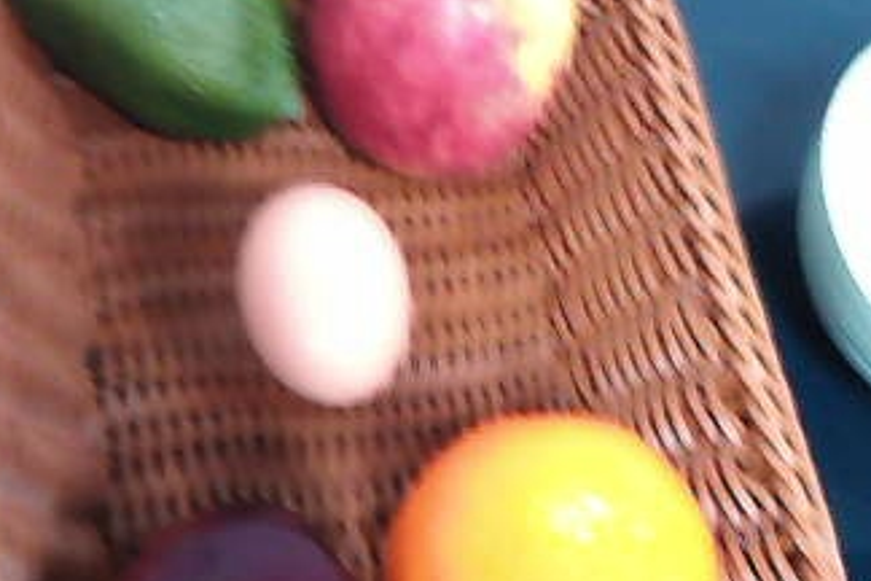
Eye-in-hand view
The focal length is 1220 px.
the egg width (real): 4.3 cm
the orange camera depth: 26.5 cm
